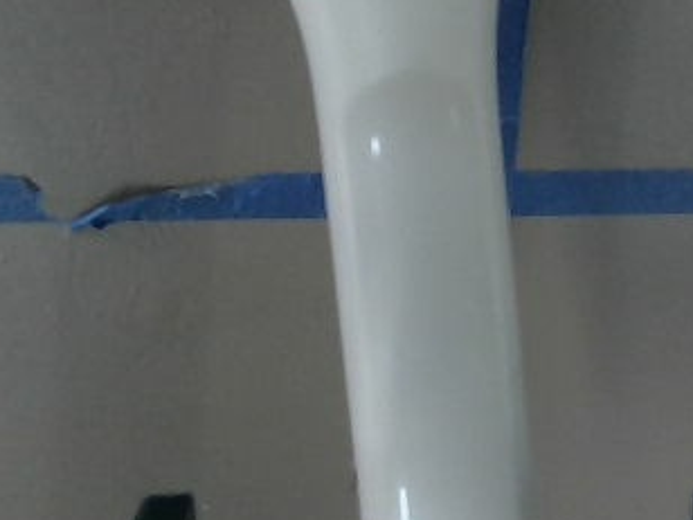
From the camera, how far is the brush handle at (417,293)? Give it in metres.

0.137

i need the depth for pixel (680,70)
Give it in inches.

7.4

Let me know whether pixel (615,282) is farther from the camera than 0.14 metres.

yes

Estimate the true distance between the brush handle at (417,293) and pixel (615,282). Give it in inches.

3.4

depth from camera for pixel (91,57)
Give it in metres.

0.180

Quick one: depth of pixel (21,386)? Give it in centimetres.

21.5

